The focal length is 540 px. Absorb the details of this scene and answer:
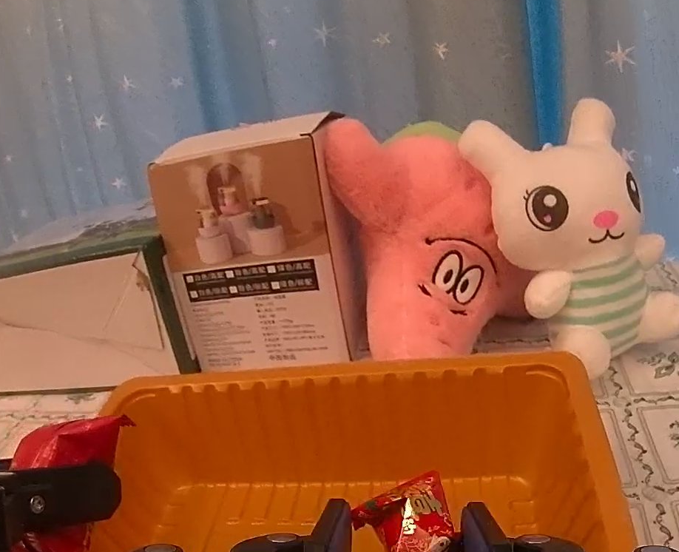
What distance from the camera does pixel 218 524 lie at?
0.287 meters

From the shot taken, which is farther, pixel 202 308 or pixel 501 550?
pixel 202 308

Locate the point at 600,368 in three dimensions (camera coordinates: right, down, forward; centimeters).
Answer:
(17.3, 5.7, 33.4)

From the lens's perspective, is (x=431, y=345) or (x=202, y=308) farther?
(x=202, y=308)

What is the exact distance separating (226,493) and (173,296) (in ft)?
0.599

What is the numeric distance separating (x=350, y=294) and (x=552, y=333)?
0.156 m

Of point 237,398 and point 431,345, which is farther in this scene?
point 431,345

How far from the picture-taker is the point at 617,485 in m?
0.183

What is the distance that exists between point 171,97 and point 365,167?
0.479 metres

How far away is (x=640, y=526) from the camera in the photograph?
22.9 cm

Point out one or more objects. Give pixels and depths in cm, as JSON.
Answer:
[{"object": "small red candy packet", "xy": [416, 544], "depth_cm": 12.3}, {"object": "orange plastic tray", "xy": [275, 404], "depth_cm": 29.6}]

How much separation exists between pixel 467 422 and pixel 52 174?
92.6cm

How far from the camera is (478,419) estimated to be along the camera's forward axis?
27.3cm

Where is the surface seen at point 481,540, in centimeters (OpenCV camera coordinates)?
(2.8, 5.3, 10.0)

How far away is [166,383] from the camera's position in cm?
31.2

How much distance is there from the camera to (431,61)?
530 mm

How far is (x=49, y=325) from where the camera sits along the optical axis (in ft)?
1.476

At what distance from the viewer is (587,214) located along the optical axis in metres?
0.331
